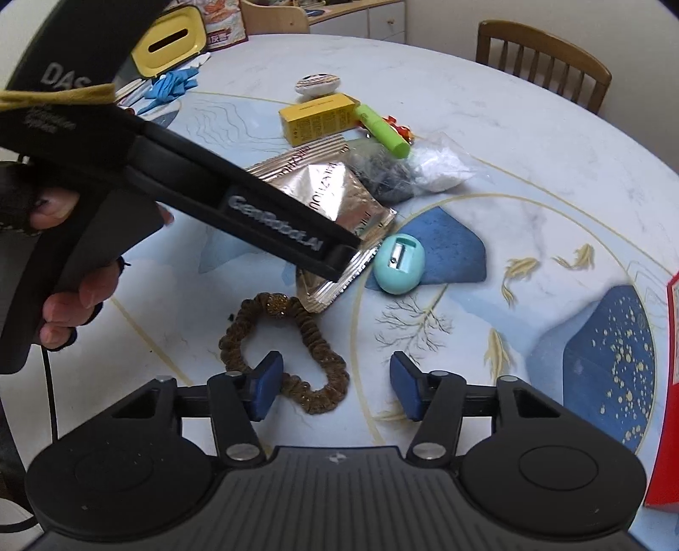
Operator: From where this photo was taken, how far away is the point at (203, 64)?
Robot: Roughly 500 millimetres.
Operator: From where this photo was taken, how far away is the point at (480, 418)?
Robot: Roughly 142 millimetres.
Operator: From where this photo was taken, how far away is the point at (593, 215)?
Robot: Roughly 220 millimetres.
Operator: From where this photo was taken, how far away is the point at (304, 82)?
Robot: Roughly 312 millimetres.
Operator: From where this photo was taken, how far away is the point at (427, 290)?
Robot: Roughly 195 millimetres.
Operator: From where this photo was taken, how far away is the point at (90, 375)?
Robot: Roughly 176 millimetres.
